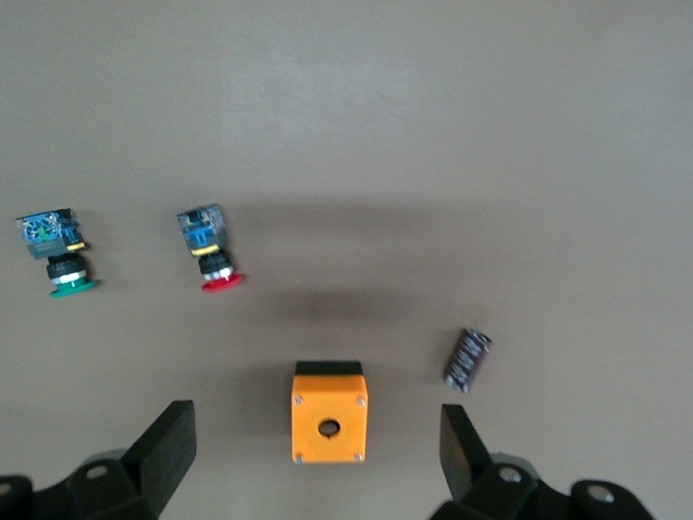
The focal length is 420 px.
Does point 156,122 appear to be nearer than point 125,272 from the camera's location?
Yes

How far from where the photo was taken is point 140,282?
0.42 metres

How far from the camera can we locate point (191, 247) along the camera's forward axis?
0.38m

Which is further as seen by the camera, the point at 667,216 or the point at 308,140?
the point at 667,216

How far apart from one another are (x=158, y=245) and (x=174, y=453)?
1.029 feet

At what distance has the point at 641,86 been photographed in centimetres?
39.6

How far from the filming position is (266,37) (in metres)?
0.36

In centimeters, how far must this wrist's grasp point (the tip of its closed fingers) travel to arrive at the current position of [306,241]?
26.7

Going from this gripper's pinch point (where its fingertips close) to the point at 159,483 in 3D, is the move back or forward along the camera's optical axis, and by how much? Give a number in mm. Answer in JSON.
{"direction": "back", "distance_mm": 42}

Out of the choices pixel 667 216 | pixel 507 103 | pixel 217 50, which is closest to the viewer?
pixel 217 50

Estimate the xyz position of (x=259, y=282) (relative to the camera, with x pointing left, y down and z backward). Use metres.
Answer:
(0.091, 0.021, -0.425)

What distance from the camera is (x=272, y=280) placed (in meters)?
0.43

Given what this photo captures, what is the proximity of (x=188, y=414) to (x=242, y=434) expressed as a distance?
1.197 feet

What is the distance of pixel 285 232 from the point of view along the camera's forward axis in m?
0.41

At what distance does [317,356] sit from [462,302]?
0.545 ft

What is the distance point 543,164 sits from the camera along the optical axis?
411 mm

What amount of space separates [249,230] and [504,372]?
0.32 m

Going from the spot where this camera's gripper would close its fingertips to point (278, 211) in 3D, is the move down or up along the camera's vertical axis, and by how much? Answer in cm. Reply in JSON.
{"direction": "up", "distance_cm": 10.8}

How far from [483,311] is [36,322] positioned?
0.46 metres

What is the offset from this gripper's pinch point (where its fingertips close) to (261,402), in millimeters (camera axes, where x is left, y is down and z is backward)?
(87, 97, -300)

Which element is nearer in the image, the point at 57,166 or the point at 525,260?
the point at 57,166

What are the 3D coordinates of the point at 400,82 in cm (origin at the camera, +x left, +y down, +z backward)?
(-4.6, -16.4, -38.2)

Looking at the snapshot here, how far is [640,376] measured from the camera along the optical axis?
487mm

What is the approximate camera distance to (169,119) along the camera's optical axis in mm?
378

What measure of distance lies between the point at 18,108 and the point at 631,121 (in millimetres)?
569

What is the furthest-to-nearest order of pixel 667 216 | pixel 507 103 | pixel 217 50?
pixel 667 216
pixel 507 103
pixel 217 50

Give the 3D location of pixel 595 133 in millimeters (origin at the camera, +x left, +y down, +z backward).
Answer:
(-240, -125, -406)
